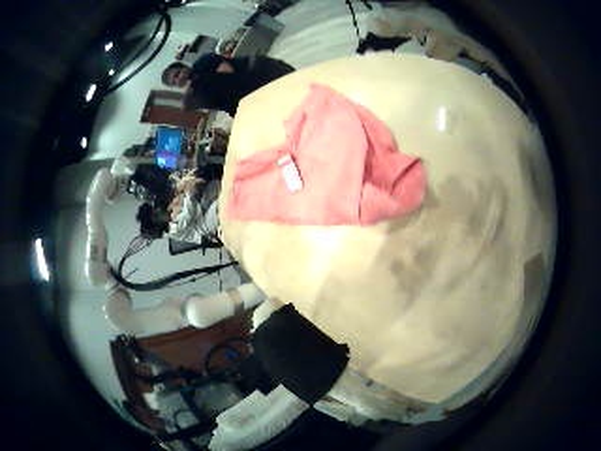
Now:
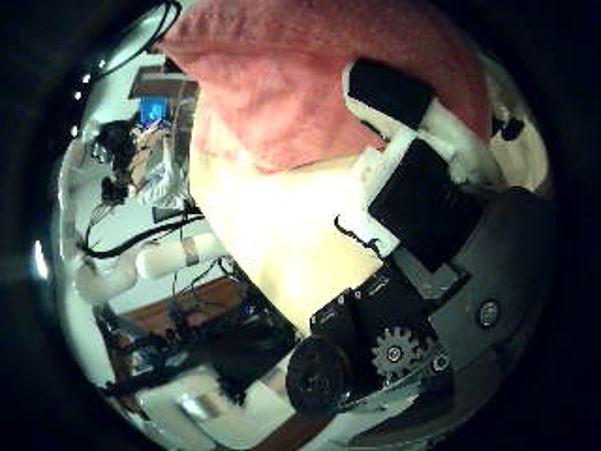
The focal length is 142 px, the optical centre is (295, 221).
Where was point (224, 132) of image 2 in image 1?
[274, 209]
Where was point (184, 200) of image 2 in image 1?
[203, 235]
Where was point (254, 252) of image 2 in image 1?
[305, 308]
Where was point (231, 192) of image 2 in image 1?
[283, 261]
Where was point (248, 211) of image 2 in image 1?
[302, 280]
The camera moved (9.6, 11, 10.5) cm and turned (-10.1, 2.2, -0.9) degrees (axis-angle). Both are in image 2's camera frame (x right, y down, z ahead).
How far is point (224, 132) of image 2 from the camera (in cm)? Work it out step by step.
In image 1: (274, 209)
Lens distortion: too large to triangulate
Depth ≈ 28.5 cm
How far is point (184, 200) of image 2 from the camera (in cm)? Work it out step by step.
In image 1: (203, 235)
Lens distortion: too large to triangulate
Depth ≈ 124.9 cm
